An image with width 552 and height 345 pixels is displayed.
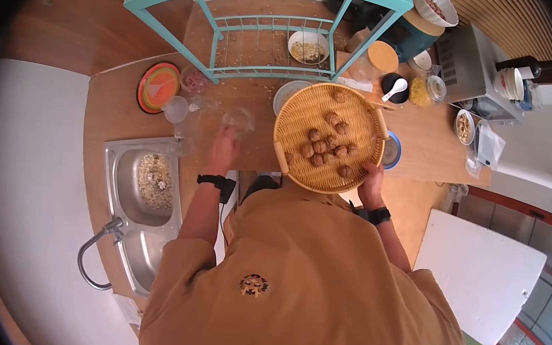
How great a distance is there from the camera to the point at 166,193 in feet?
2.838

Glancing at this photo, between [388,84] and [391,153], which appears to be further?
[391,153]

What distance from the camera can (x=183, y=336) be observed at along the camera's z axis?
14.3 cm

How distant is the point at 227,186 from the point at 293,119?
0.245 meters

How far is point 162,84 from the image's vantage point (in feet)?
2.098

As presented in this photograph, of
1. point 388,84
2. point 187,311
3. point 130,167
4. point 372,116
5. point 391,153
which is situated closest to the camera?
point 187,311

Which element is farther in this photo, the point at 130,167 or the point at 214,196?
the point at 130,167

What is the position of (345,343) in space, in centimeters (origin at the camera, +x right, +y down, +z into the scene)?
(6.6, 16.6, 14.0)

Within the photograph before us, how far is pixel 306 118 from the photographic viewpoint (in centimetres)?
50.4

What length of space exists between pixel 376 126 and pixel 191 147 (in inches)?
23.61

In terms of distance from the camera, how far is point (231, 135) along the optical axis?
56.0 centimetres

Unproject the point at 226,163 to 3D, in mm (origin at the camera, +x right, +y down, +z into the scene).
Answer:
(-130, -23, 531)

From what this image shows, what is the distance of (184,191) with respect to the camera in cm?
69.9

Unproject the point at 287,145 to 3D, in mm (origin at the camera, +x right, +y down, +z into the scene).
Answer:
(28, -68, 515)

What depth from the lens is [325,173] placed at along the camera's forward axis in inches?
20.48

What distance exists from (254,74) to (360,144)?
1.254 ft

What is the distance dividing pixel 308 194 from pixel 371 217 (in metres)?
0.175

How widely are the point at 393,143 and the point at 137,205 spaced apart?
1.148m

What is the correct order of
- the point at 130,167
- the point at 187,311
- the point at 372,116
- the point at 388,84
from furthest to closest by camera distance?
the point at 130,167
the point at 388,84
the point at 372,116
the point at 187,311

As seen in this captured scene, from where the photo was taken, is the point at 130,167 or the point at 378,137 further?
the point at 130,167

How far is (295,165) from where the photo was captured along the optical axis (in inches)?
20.63

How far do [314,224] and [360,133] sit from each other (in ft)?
0.911

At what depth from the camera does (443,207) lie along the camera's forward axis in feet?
5.377
